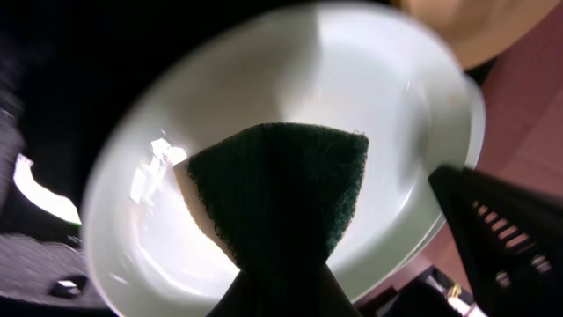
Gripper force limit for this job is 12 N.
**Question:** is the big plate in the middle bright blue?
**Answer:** No, the big plate in the middle is white.

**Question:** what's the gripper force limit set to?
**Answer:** 12 N

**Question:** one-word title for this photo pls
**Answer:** Dishwashing

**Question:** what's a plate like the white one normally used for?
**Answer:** Serving or eating food

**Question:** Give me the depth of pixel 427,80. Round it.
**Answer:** Its depth is about 13 centimeters.

